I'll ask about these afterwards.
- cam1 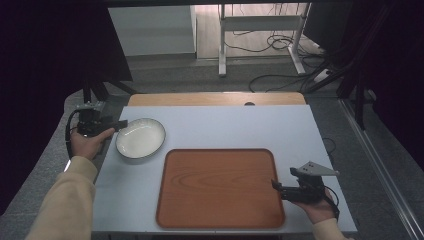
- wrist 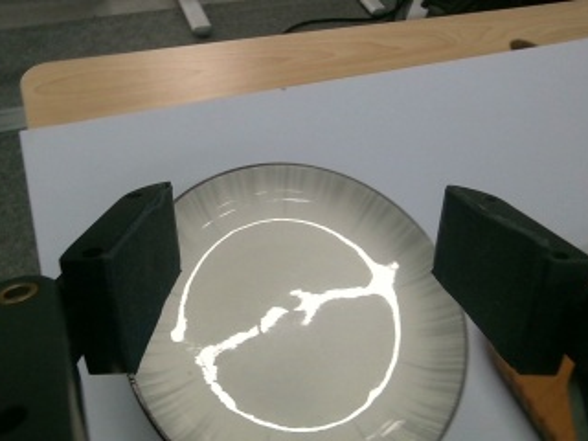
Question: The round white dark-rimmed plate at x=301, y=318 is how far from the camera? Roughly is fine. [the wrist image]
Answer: 232 mm

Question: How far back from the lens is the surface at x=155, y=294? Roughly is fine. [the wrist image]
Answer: 92 mm

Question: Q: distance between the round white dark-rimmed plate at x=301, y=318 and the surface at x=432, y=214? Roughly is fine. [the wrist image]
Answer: 132 mm

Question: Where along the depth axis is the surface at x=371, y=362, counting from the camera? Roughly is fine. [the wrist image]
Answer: 226 mm

